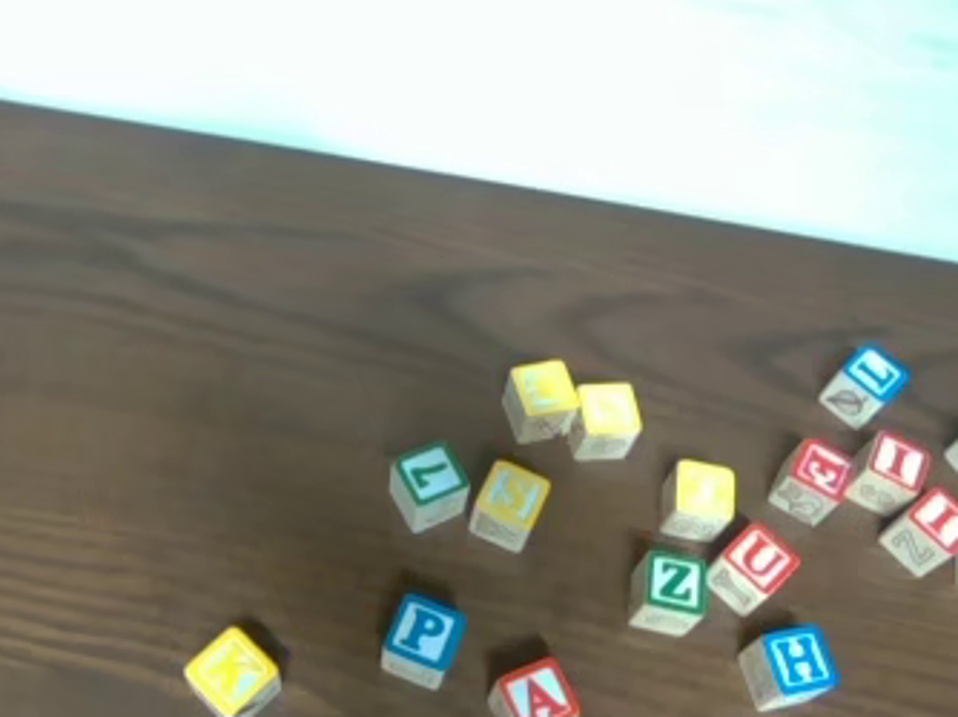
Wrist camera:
> Planning a pinch grasp on the cube @ (230, 672): how wide is it?
3 cm
> I'd like the distance from the camera to the cube @ (230, 672).
41 cm
